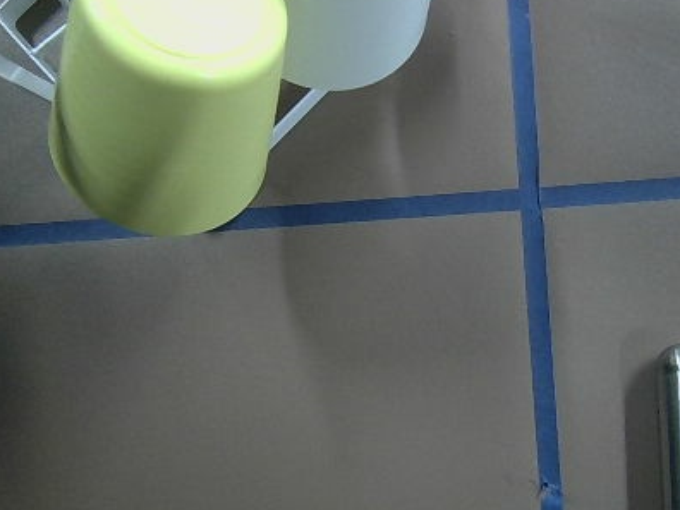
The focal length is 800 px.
(1) What's farther from the viewpoint: the surface at (248, 78) or the surface at (466, 346)?
Solution: the surface at (466, 346)
(2) I want the one farther from the camera, the surface at (469, 182) or the surface at (176, 91).
Solution: the surface at (469, 182)
